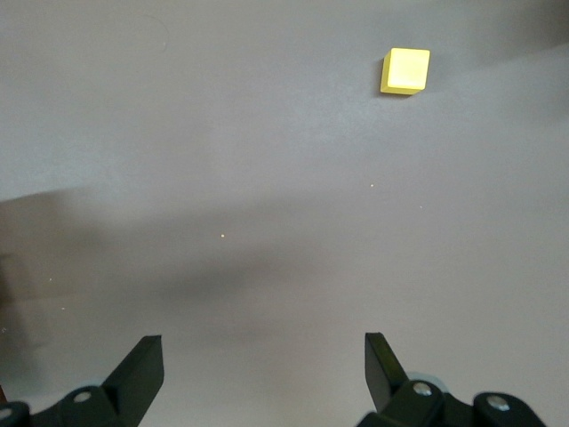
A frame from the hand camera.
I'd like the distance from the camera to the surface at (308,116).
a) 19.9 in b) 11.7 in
a) 19.9 in

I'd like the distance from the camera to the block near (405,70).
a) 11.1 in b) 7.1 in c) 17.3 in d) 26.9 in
c) 17.3 in

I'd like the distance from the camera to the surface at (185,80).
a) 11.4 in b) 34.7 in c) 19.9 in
c) 19.9 in

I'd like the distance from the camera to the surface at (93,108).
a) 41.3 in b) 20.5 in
b) 20.5 in

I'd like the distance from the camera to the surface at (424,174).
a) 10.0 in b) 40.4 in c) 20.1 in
c) 20.1 in

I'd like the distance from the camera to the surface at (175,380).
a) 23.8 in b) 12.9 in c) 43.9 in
a) 23.8 in

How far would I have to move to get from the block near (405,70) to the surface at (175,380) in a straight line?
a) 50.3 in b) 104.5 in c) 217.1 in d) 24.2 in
d) 24.2 in

